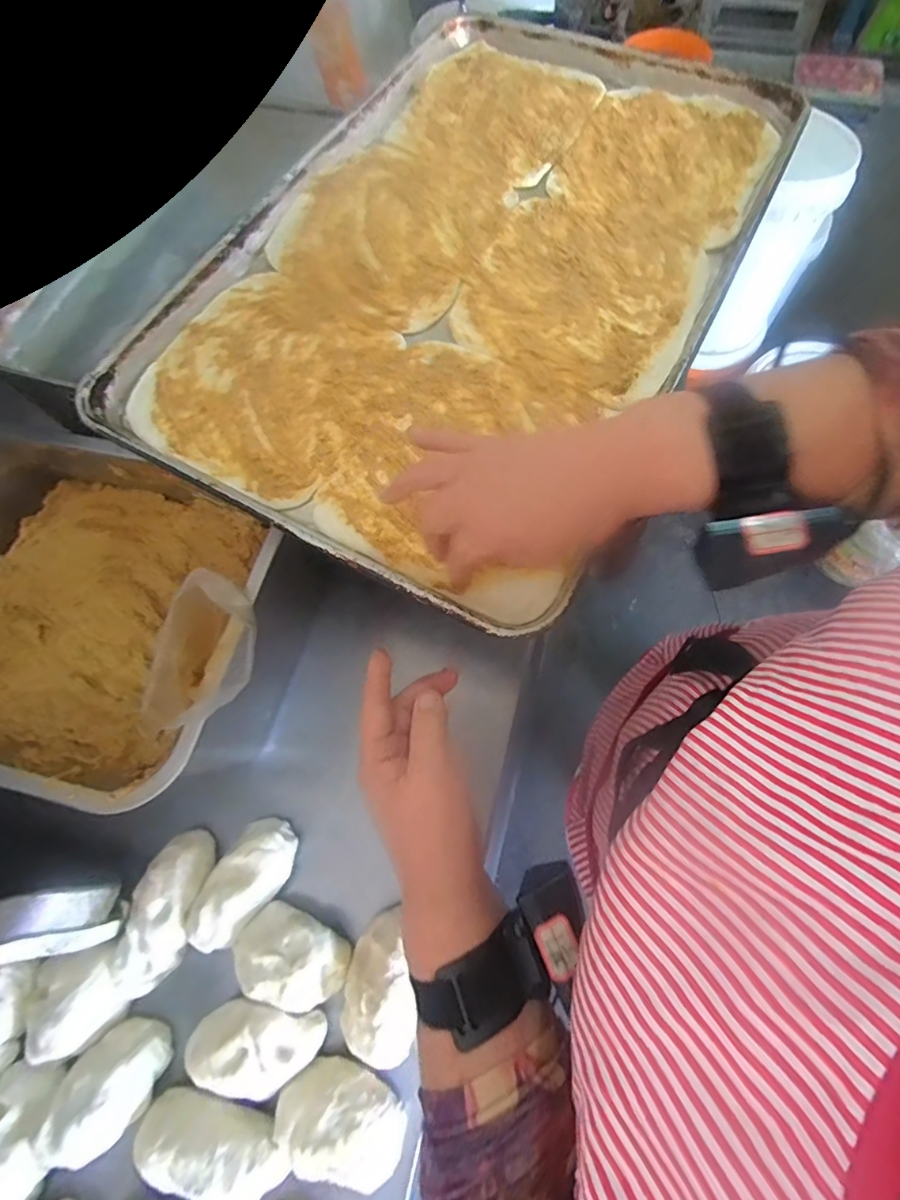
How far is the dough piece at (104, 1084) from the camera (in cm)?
37.7
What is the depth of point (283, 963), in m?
0.39
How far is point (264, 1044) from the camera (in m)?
0.36
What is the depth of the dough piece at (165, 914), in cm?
42.3
